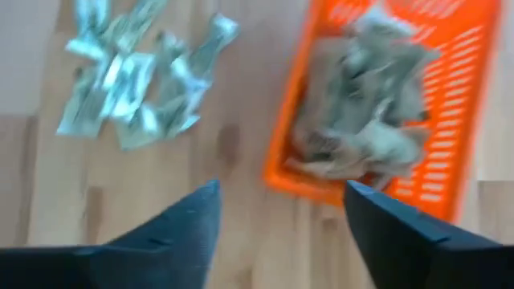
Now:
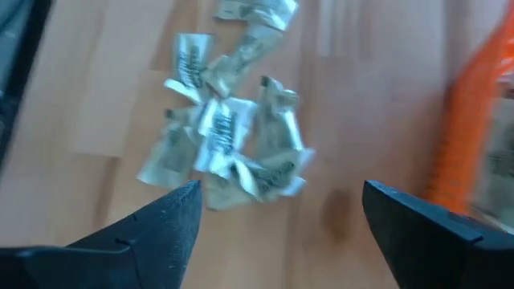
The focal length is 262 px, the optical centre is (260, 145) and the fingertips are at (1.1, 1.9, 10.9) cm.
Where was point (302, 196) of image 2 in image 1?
[198, 130]
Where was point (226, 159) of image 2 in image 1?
[133, 107]
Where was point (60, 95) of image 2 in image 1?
out of view
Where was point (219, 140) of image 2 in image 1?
[126, 90]
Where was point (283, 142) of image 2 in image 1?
[179, 87]
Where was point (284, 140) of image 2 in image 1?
[180, 85]
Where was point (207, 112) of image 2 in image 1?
[113, 68]
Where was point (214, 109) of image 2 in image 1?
[119, 64]
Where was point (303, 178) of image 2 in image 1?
[197, 115]
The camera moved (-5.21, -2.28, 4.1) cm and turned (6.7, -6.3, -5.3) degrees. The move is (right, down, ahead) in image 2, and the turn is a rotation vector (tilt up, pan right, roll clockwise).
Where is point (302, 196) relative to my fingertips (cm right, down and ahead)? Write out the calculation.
Match in image 1: (198, 130)
Lens distortion: small
Without the rotation = (198, 130) rotated by (-6.7, 6.3, 5.3) degrees = (228, 156)
Disparity in x = 228 − 302 = -74 px
Pixels from centre = 228 − 260 = -32 px
Depth = (focal length × move right − pixels from centre × move ahead) ÷ disparity = (262 × (-5.21) − (-32) × 4.1) ÷ (-74) = (-1365.02 − (-131.2)) ÷ (-74) = -1233.82 ÷ (-74) = 16.7 cm
Right of the camera = (x − centre x) × depth ÷ focal length = (302 − 260) × 16.7 ÷ 262 = 2.7 cm
Down from the camera = (y − centre y) × depth ÷ focal length = (196 − 145) × 16.7 ÷ 262 = 3.3 cm
Offset = (right, down, depth) − fingertips = (2.7, 3.3, 16.7) − (1.1, 1.9, 10.9) = (1.6, 1.4, 5.8) cm
Would the fingertips close on that exact spot? no
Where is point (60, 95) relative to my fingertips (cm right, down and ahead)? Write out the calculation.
Match in image 1: out of view, so can't triangulate
Estimated depth ≈ 20.4 cm
Right of the camera ≈ -15.8 cm
Down from the camera ≈ -4.0 cm
Offset = (right, down, depth) − fingertips = (-15.8, -4.0, 20.4) − (1.1, 1.9, 10.9) = (-16.9, -5.9, 9.5) cm
Would the fingertips close on that exact spot? no
